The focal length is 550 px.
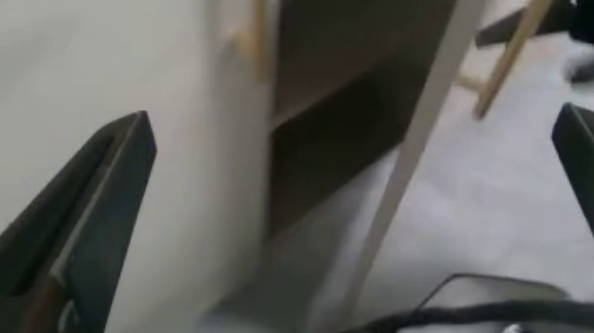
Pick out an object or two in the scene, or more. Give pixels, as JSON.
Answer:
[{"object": "dark shelf", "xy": [338, 99]}]

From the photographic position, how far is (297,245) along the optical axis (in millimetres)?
882

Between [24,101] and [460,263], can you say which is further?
[460,263]

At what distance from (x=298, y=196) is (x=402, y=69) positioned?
0.271m

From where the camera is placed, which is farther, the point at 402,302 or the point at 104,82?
the point at 402,302

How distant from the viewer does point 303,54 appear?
59.0 cm

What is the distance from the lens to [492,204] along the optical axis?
99.6 cm

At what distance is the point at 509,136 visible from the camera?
1084 millimetres

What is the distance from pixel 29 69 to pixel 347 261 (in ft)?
2.286

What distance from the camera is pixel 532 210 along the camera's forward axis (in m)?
1.012

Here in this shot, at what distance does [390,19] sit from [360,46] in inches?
2.39

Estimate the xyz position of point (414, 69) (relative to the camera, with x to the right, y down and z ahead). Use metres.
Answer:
(0.184, -0.153, 0.849)

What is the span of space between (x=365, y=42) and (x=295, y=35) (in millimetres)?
79

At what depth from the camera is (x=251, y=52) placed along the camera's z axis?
35.7 centimetres

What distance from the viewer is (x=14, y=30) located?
221 mm

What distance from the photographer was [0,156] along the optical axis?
26.2 cm

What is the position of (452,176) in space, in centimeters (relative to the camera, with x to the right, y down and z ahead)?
(28.9, 1.8, 100.7)
